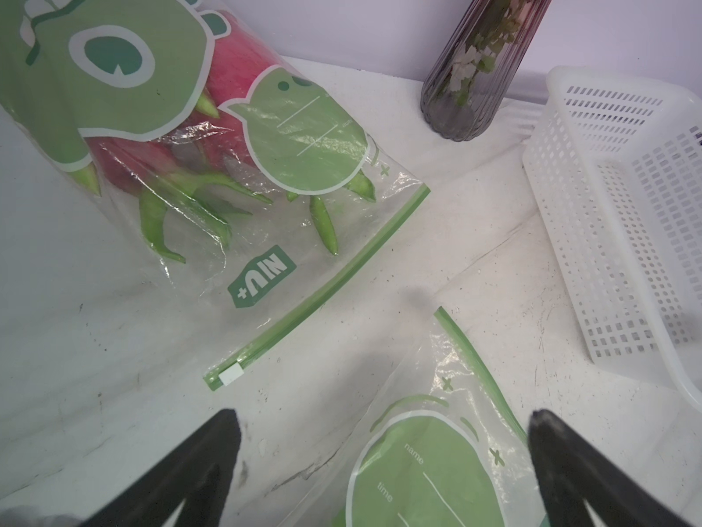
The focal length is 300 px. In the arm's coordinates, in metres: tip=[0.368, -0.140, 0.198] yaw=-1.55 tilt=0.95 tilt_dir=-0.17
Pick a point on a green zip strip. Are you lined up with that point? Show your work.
Green zip strip: pixel (259, 346)
Where the gripper would land if lowered vertically: (336, 419)
Offset right in the picture ≈ -0.064 m
Offset up in the picture ≈ 0.046 m
Picture right, in the arm's axes = (cos(yaw), sin(yaw)) = (cos(-1.55), sin(-1.55)) = (0.021, -1.000)
Picture up, in the arm's axes = (-sin(yaw), cos(yaw)) = (1.000, 0.021)
Move = offset right × picture right + offset up × picture up = -0.064 × (0.021, -1.000) + 0.046 × (1.000, 0.021) = (0.045, 0.065) m
Goal = tip + move = (0.368, -0.140) + (0.045, 0.065) = (0.413, -0.075) m
Distance to move = √(0.045² + 0.065²) = 0.079 m
Lined up (within 0.02 m)? 0.079 ≥ 0.02, so no
